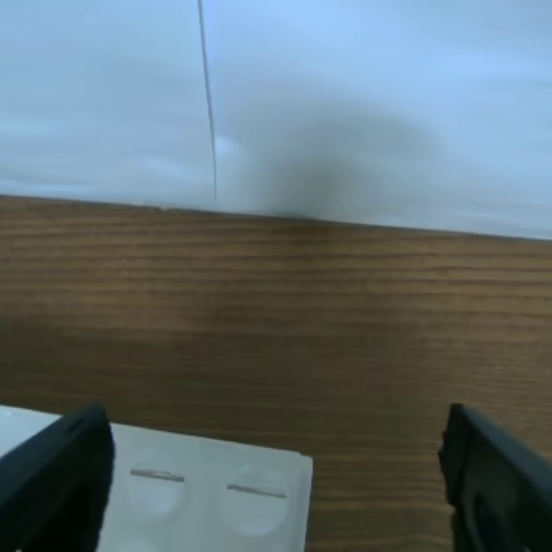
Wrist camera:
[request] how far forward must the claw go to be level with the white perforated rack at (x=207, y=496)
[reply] The white perforated rack: 1.9cm.
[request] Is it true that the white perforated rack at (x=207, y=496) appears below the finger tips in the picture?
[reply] Yes.
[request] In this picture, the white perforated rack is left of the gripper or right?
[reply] It's left for the white perforated rack.
